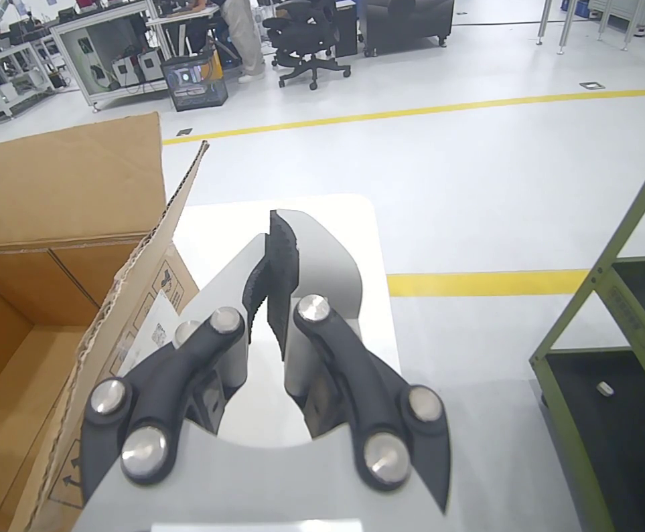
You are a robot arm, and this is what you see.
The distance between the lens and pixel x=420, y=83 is 254cm.
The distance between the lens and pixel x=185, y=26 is 250cm.
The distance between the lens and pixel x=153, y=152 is 28cm.
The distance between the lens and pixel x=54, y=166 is 28cm.
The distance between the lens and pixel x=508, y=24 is 336cm.
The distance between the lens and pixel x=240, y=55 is 274cm.
